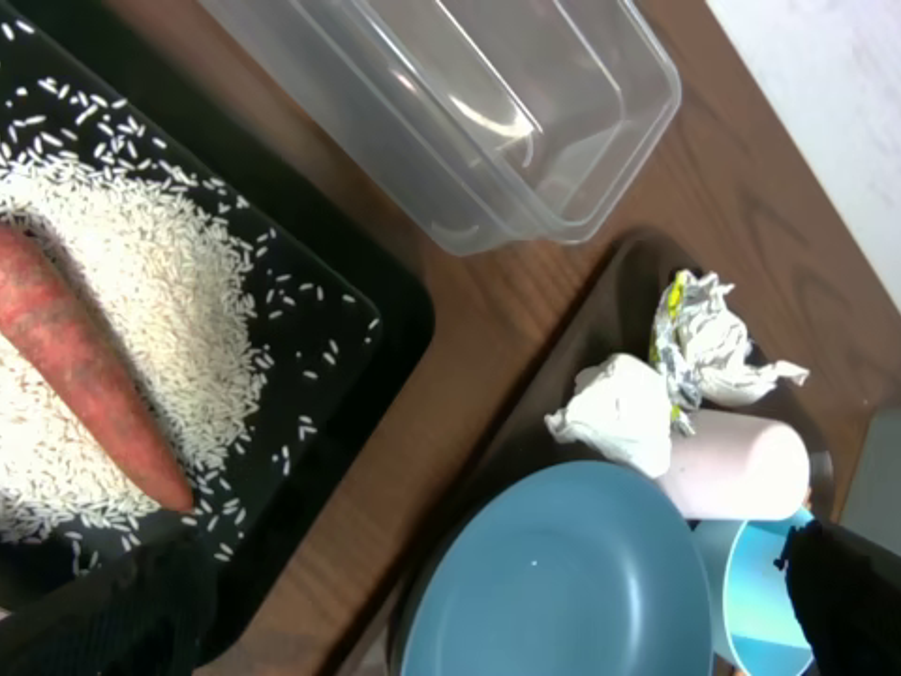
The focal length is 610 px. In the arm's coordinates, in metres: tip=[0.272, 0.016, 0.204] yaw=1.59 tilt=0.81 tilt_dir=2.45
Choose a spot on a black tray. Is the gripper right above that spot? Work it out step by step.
Black tray: at (290, 506)
Where the gripper would land: (223, 463)
Gap right in the picture ≈ 0.027 m
Gap up in the picture ≈ -0.020 m
Picture right, in the arm's axes = (cos(yaw), sin(yaw)) = (cos(1.59), sin(1.59)) = (-0.019, 1.000)
Picture up, in the arm's axes = (-sin(yaw), cos(yaw)) = (-1.000, -0.019)
Move = gap right · picture right + gap up · picture up = 0.027 · (-0.019, 1.000) + (-0.020) · (-1.000, -0.019) = (0.019, 0.027) m
Target = tip + move = (0.272, 0.016) + (0.019, 0.027) = (0.291, 0.043) m
Distance to move = √(0.019² + 0.027²) = 0.033 m
Lined up (within 0.02 m)? 0.033 ≥ 0.02, so no
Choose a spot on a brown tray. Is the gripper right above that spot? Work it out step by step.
Brown tray: at (607, 329)
Where the gripper would land: (223, 463)
Gap right in the picture ≈ 0.228 m
Gap up in the picture ≈ 0.079 m
Picture right, in the arm's axes = (cos(yaw), sin(yaw)) = (cos(1.59), sin(1.59)) = (-0.019, 1.000)
Picture up, in the arm's axes = (-sin(yaw), cos(yaw)) = (-1.000, -0.019)
Move = gap right · picture right + gap up · picture up = 0.228 · (-0.019, 1.000) + 0.079 · (-1.000, -0.019) = (-0.083, 0.226) m
Target = tip + move = (0.272, 0.016) + (-0.083, 0.226) = (0.189, 0.242) m
Distance to move = √((-0.083)² + 0.226²) = 0.241 m
Lined up (within 0.02 m)? 0.241 ≥ 0.02, so no
